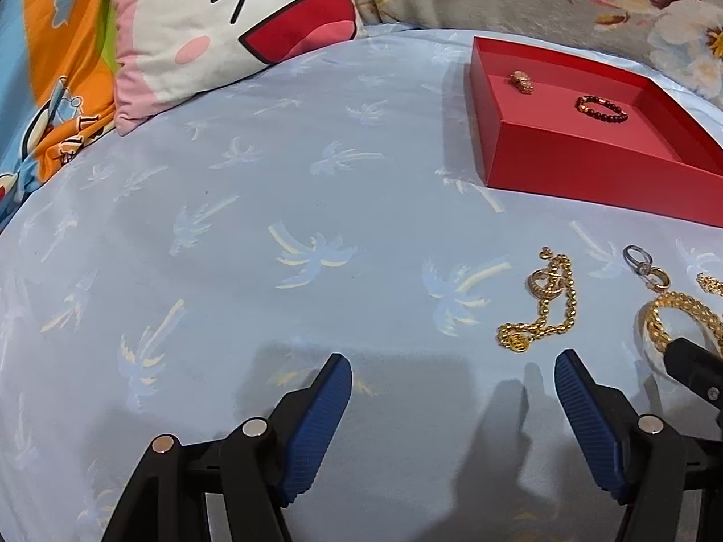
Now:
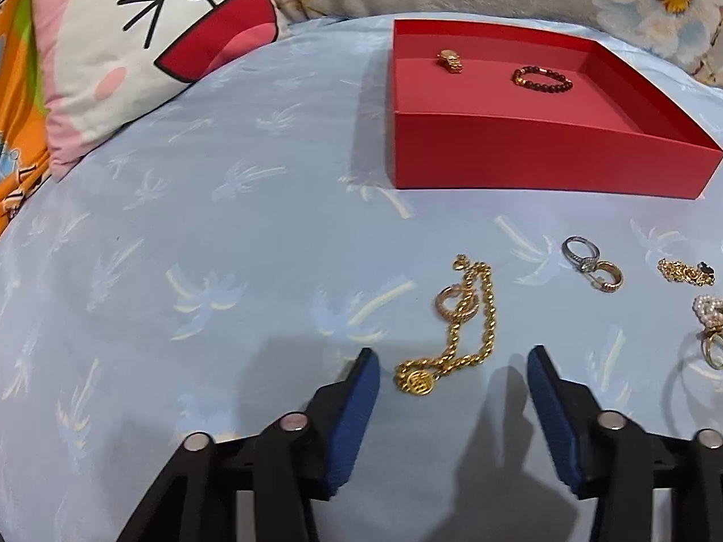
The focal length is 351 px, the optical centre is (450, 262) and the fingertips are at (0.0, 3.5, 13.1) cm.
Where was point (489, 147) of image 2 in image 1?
[571, 162]
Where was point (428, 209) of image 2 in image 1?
[515, 207]
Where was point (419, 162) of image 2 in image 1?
[510, 166]
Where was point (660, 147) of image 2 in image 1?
[702, 179]
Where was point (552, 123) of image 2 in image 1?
[617, 147]
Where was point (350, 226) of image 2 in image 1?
[450, 212]
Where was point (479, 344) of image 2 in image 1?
[563, 318]
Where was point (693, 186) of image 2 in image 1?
out of view
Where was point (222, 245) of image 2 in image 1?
[327, 211]
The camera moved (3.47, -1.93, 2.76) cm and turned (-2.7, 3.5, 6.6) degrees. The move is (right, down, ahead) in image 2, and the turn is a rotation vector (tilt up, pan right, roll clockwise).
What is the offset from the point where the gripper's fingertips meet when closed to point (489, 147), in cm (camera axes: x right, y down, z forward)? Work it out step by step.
Same point in image 1: (571, 162)
Lens distortion: too large to triangulate
Depth by eye ≈ 18.0 cm
Right of the camera ≈ 2.1 cm
Down from the camera ≈ -6.1 cm
Offset = (right, down, depth) − fingertips = (2.1, -6.1, 18.0) − (0.0, 3.5, 13.1) = (2.1, -9.6, 4.9) cm
Would the fingertips close on that exact spot? no
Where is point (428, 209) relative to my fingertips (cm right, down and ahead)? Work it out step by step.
Same point in image 1: (515, 207)
Lens distortion: small
Without the rotation = (515, 207) rotated by (2.7, -3.5, -6.6) degrees = (486, 185)
Disparity in x = 486 − 428 = 58 px
Pixels from centre = 486 − 450 = 36 px
Depth = (focal length × move right − pixels from centre × move ahead) / disparity = (351 × 3.47 − 36 × 2.76) / 58 = (1217.97 − 99.36) / 58 = 1118.61 / 58 = 19.3 cm
Right of the camera = (x − centre x) × depth / focal length = (428 − 450) × 19.3 / 351 = -1.2 cm
Down from the camera = (y − centre y) × depth / focal length = (209 − 262) × 19.3 / 351 = -2.9 cm
Offset = (right, down, depth) − fingertips = (-1.2, -2.9, 19.3) − (0.0, 3.5, 13.1) = (-1.2, -6.4, 6.2) cm
Would the fingertips close on that exact spot? no
